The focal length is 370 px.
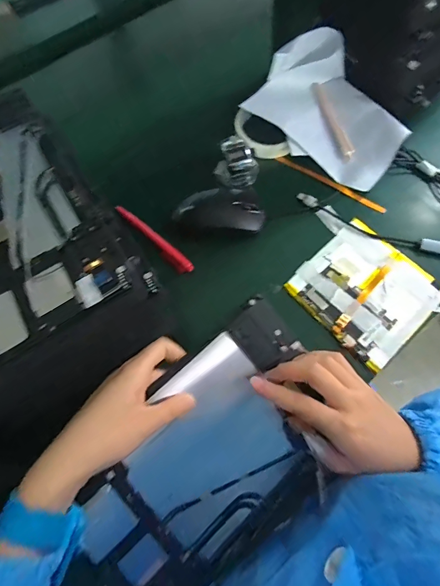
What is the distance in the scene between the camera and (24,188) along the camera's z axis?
29.5 cm

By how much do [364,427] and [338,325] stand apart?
12.2 cm

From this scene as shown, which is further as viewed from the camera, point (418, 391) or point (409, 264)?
point (418, 391)

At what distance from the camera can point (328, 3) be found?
1.399ft

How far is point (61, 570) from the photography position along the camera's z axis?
0.27 metres

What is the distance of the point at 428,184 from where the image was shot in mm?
447

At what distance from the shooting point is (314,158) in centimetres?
45.9

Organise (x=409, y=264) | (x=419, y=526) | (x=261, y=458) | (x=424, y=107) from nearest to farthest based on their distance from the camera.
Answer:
(x=419, y=526), (x=261, y=458), (x=409, y=264), (x=424, y=107)

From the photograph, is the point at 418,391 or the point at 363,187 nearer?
the point at 363,187

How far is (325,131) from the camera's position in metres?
0.48

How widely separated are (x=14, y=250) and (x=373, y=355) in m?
0.34

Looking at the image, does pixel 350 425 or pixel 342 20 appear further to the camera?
pixel 342 20

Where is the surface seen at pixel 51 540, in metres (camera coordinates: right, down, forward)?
(-0.103, 0.150, 0.256)

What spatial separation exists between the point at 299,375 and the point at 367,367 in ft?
0.37

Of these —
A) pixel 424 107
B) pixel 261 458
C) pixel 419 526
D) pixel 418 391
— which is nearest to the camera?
pixel 419 526

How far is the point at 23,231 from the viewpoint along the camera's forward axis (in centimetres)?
28.2

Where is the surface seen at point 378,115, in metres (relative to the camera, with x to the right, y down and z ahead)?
(0.213, -0.240, 0.461)

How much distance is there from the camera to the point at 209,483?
1.109ft

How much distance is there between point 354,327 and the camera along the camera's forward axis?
39.2 centimetres

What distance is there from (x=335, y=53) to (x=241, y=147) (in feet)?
0.71

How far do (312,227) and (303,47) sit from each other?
25.0cm

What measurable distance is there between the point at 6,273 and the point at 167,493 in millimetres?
216

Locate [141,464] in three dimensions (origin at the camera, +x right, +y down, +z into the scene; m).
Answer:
(-0.063, 0.136, 0.325)
